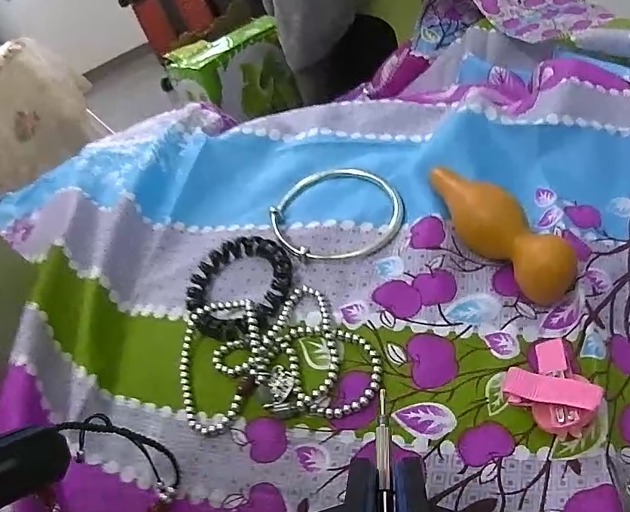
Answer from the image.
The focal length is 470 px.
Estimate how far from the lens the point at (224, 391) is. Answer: 7 in.
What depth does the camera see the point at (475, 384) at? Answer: 6 in.
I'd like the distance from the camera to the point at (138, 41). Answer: 78 in.
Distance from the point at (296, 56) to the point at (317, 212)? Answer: 17 in.
